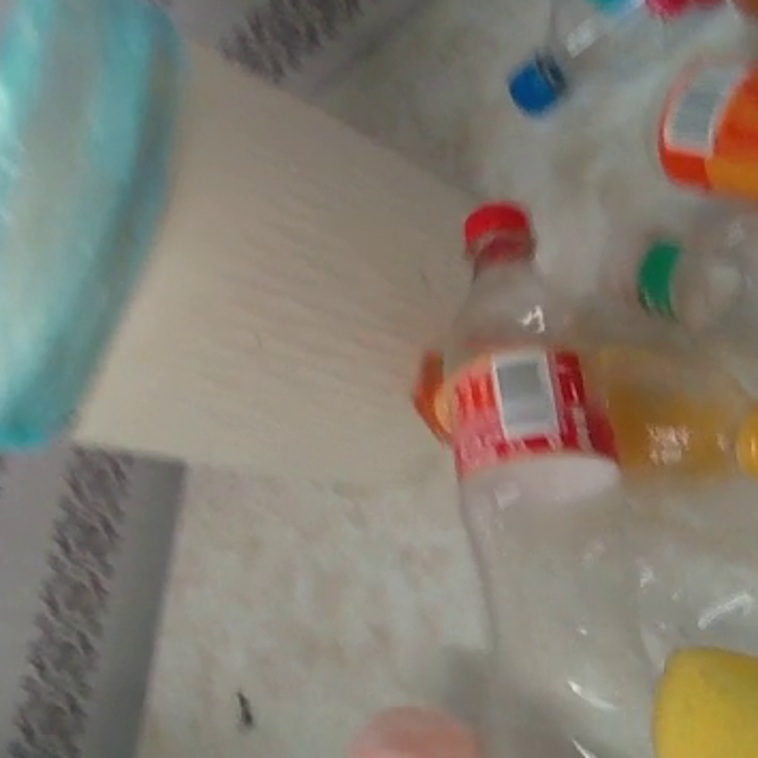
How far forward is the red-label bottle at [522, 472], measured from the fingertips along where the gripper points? In the pointing direction, the distance still to close between the jaws and the red-label bottle at [522, 472] is 193 mm.
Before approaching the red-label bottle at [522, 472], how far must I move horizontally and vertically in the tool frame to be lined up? To line the gripper up with the red-label bottle at [522, 472] in its own frame, it should move 98 mm right and 94 mm down.
